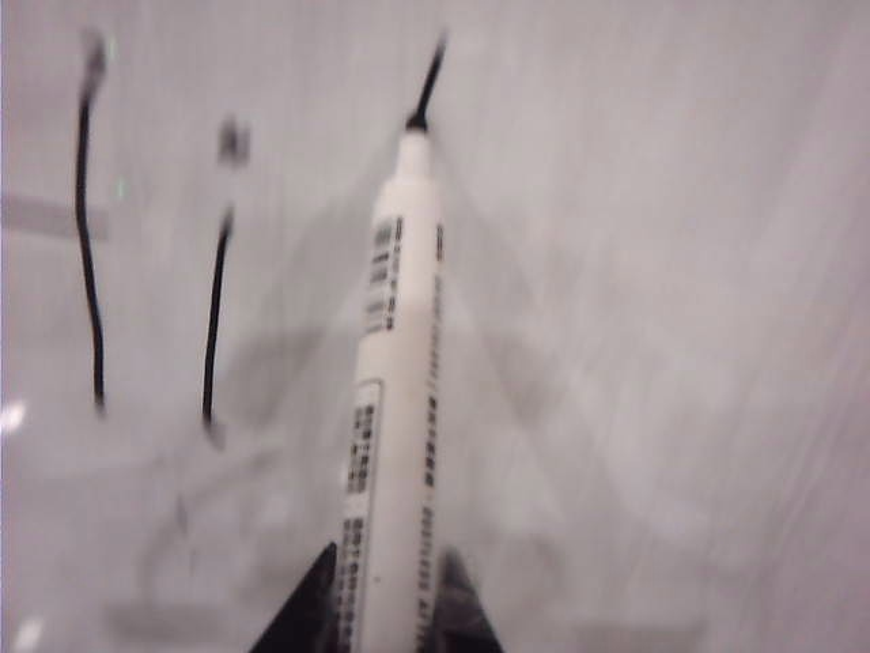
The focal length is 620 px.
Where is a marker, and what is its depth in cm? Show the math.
Location: (396, 395)
Endpoints: (358, 346), (439, 350)
Size in pixels = sqrt((439 - 358)**2 + (350 - 346)**2) = 81 px
True size ~ 1.3 cm
Distance = focal length * true size / size in pixels = 620 * 1.3 / 81 = 10.0 cm
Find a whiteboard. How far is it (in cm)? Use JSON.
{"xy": [651, 299], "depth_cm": 14.9}
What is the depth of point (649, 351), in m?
0.154
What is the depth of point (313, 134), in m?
0.137
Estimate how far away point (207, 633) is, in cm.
19.2
